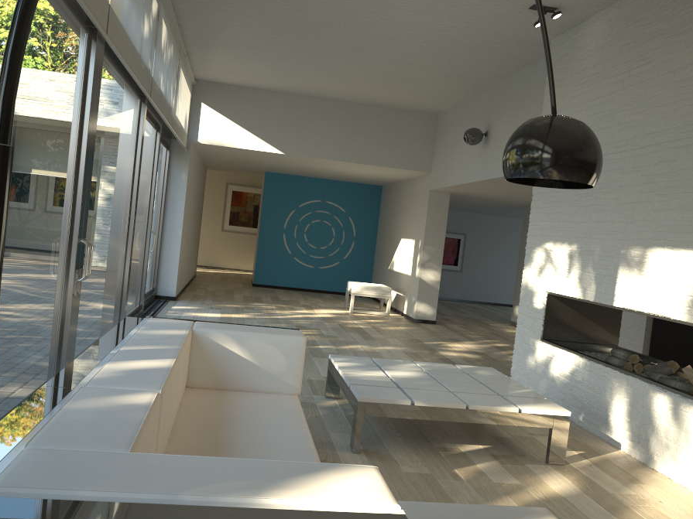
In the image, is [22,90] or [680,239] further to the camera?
[680,239]

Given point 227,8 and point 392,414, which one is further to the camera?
point 227,8

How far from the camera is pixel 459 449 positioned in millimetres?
3960

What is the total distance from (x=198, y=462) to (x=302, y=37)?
596 cm

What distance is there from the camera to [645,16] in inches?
179

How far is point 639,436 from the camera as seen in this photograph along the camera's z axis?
412 cm

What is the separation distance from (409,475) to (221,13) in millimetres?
4633

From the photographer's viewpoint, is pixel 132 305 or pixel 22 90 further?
pixel 132 305

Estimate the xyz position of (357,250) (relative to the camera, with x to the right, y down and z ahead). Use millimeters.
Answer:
(211, -166, 13356)

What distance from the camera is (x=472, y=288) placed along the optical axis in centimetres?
1489

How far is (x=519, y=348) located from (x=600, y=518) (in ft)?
9.47

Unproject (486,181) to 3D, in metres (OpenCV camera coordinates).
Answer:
(1.61, -0.90, 7.87)

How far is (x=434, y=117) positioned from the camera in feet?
32.6

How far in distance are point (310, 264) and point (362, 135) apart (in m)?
4.02

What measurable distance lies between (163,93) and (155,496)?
225 inches

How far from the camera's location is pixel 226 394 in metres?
3.14

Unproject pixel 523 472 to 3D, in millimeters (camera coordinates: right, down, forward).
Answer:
(948, 1138, 3663)

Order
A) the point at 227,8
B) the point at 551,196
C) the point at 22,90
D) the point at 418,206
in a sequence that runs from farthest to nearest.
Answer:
1. the point at 418,206
2. the point at 227,8
3. the point at 551,196
4. the point at 22,90

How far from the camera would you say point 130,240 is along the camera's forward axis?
5596mm

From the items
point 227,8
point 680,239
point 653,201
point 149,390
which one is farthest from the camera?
point 227,8

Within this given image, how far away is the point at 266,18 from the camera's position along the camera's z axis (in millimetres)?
6279

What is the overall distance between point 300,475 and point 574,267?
4.18 metres

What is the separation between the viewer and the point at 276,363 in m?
3.24
